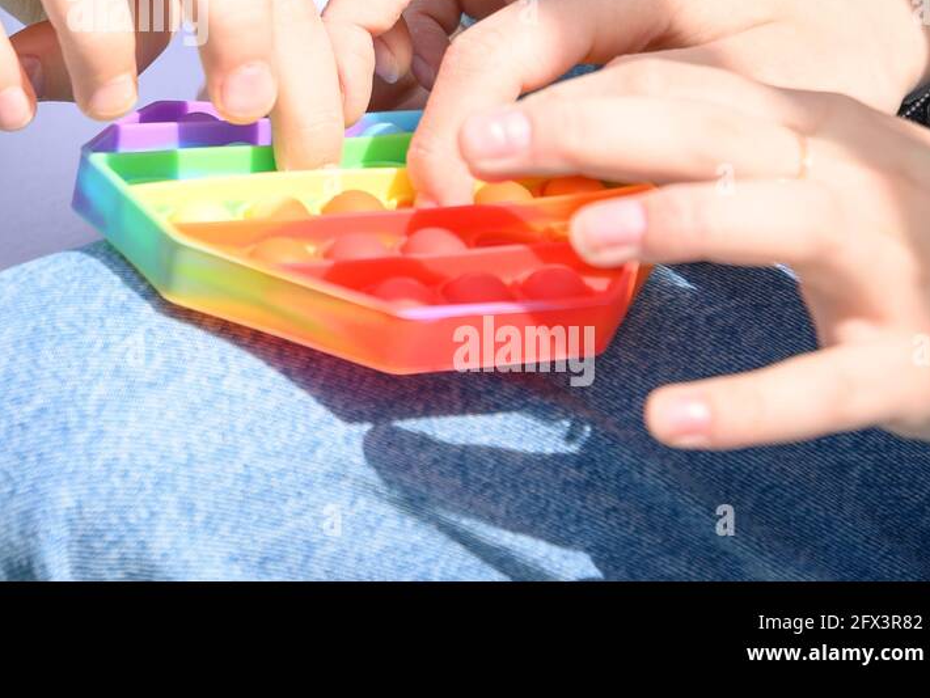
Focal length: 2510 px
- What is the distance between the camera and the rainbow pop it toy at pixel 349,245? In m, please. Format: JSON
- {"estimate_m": 0.505}
